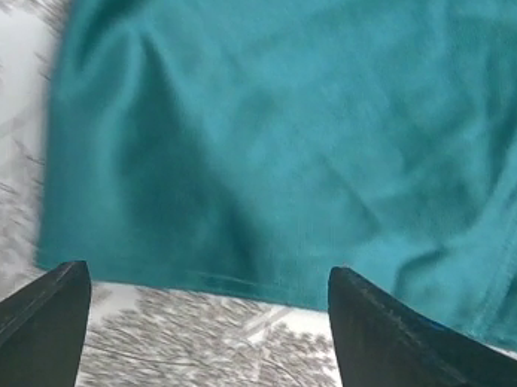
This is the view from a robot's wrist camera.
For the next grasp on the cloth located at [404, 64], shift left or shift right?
Going by the photo, right.
